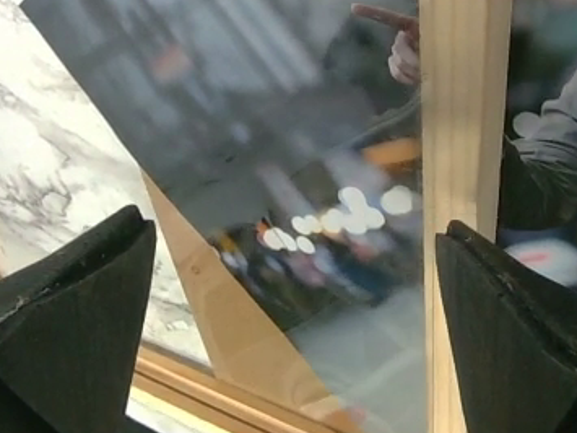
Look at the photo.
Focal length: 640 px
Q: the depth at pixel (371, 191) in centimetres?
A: Close to 20 cm.
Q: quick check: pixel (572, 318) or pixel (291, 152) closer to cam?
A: The closer one is pixel (572, 318).
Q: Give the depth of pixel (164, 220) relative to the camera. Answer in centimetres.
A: Its depth is about 28 cm.
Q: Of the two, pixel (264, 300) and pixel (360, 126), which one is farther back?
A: That would be pixel (264, 300).
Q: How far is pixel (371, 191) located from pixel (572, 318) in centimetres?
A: 12 cm
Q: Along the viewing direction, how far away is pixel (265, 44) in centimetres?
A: Around 18 cm.
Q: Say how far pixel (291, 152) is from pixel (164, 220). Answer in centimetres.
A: My estimate is 9 cm.
